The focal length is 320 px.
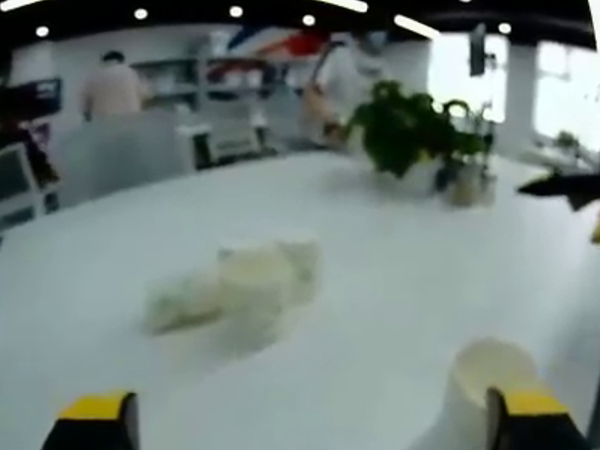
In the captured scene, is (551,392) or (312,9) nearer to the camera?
(551,392)

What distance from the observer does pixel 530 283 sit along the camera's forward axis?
415 mm

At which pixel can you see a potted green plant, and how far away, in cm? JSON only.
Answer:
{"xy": [414, 136], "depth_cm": 70.5}

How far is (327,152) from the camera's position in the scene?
138.8 centimetres

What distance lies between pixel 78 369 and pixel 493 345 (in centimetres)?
40.7

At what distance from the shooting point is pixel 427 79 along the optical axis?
217.34 inches

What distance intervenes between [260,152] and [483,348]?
2.999 m

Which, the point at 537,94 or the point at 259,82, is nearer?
the point at 537,94

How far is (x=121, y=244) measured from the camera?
0.565m

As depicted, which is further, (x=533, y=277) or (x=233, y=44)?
(x=233, y=44)

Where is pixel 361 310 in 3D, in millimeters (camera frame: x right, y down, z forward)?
(76, 104, 376)

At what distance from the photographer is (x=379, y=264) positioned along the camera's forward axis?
482 millimetres

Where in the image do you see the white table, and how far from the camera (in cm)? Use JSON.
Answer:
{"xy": [286, 429], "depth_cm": 22.7}

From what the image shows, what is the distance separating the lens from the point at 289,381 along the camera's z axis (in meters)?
0.277

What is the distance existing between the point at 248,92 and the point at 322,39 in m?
2.108

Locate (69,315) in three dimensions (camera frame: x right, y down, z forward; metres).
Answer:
(-0.329, 0.119, 0.355)

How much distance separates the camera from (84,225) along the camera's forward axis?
0.678 metres

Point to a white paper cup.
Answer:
(484,384)

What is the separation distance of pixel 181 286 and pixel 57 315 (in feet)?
0.749

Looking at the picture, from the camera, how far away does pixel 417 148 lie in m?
0.727
